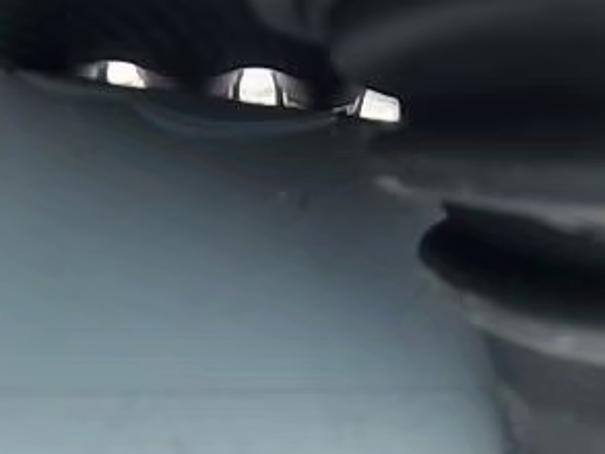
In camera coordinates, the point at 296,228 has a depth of 76 mm.
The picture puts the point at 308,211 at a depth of 77 mm.
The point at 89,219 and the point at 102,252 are 4 mm apart.
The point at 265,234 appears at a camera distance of 75 mm.
